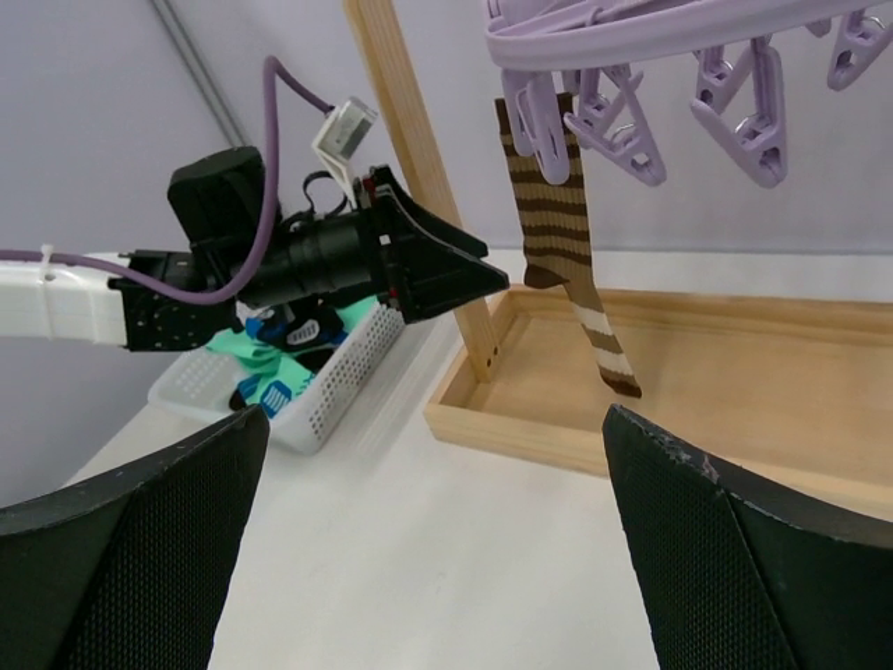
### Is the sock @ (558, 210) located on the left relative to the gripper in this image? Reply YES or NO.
NO.

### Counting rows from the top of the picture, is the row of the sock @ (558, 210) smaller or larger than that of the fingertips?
Smaller.

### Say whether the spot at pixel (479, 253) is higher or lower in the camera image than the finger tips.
Higher.

